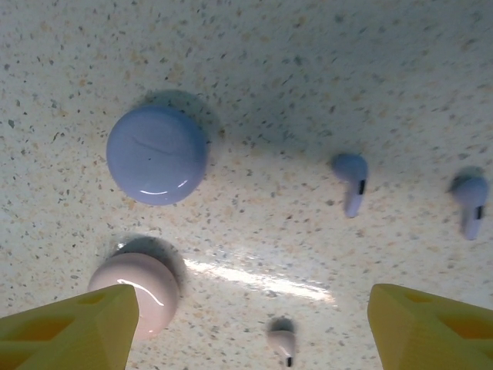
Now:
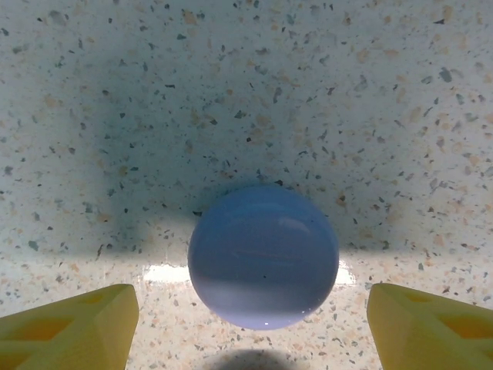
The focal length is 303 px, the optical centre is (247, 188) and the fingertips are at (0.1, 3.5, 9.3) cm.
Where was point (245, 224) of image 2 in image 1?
[143, 124]
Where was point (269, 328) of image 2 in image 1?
[153, 203]
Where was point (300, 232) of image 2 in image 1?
[176, 135]
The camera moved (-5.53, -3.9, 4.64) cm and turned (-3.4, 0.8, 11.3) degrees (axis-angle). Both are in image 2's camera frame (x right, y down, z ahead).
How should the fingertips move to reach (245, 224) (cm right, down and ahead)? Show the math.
Match in image 1: (143, 124)
Lens distortion: small
Corrected for the turn = (143, 124) rotated by (3.4, -0.8, -11.3) degrees = (124, 127)
Disparity in x = 124 − 245 = -121 px
Pixels from centre = 124 − 247 = -123 px
Depth = (focal length × move right − pixels from centre × move ahead) / disparity = (303 × (-5.53) − (-123) × 4.64) / (-121) = (-1675.59 − (-570.72)) / (-121) = -1104.87 / (-121) = 9.1 cm
Right of the camera = (x − centre x) × depth / focal length = (245 − 247) × 9.1 / 303 = -0.1 cm
Down from the camera = (y − centre y) × depth / focal length = (224 − 188) × 9.1 / 303 = 1.1 cm
Offset = (right, down, depth) − fingertips = (-0.1, 1.1, 9.1) − (0.1, 3.5, 9.3) = (-0.2, -2.4, -0.2) cm
Would the fingertips close on that exact spot? no
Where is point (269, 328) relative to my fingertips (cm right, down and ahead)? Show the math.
Match in image 1: (153, 203)
Lens distortion: small
Corrected for the turn = (153, 203) rotated by (3.4, -0.8, -11.3) degrees = (152, 204)
Disparity in y = 204 − 328 = -124 px
Pixels from centre = 204 − 188 = 16 px
Depth = (focal length × move down − pixels from centre × move ahead) / disparity = (303 × (-3.9) − 16 × 4.64) / (-124) = (-1181.7 − 74.24) / (-124) = -1255.94 / (-124) = 10.1 cm
Right of the camera = (x − centre x) × depth / focal length = (269 − 247) × 10.1 / 303 = 0.7 cm
Down from the camera = (y − centre y) × depth / focal length = (328 − 188) × 10.1 / 303 = 4.7 cm
Offset = (right, down, depth) − fingertips = (0.7, 4.7, 10.1) − (0.1, 3.5, 9.3) = (0.6, 1.2, 0.8) cm
Would the fingertips close on that exact spot? maybe
